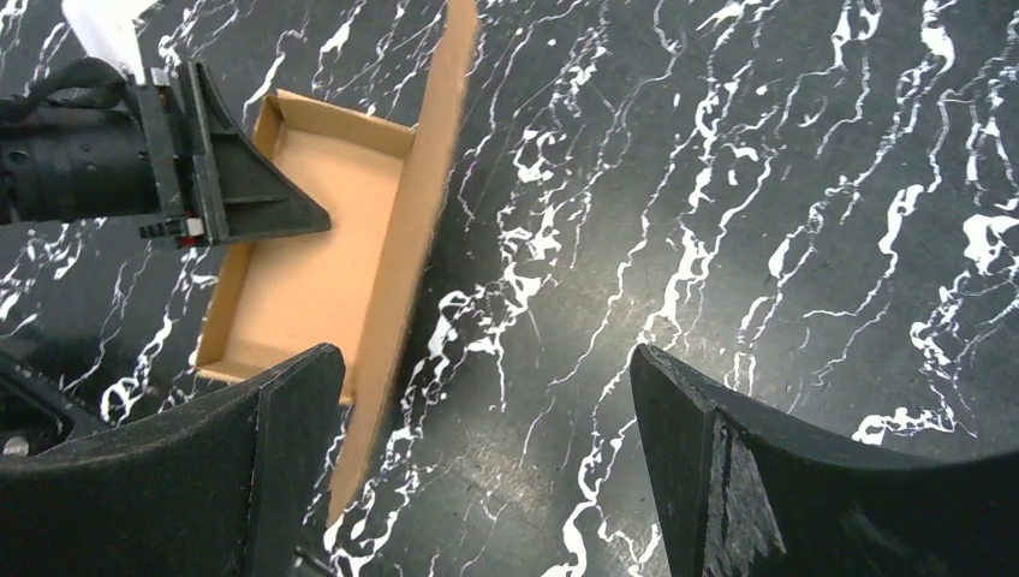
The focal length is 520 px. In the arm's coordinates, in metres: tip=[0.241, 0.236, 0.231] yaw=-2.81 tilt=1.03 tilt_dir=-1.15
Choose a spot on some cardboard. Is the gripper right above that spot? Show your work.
Cardboard: at (313, 289)
Going straight down, the gripper lands at: (540, 367)
Gap right in the picture ≈ -0.154 m
Gap up in the picture ≈ 0.054 m
Picture right, in the arm's axes = (cos(yaw), sin(yaw)) = (cos(-2.81), sin(-2.81)) = (-0.946, -0.326)
Picture up, in the arm's axes = (-sin(yaw), cos(yaw)) = (0.326, -0.946)
Move = gap right · picture right + gap up · picture up = -0.154 · (-0.946, -0.326) + 0.054 · (0.326, -0.946) = (0.163, -0.001) m
Target = tip + move = (0.241, 0.236) + (0.163, -0.001) = (0.404, 0.235) m
Distance to move = √(0.163² + (-0.001)²) = 0.163 m
Lined up (within 0.02 m)? 0.163 ≥ 0.02, so no
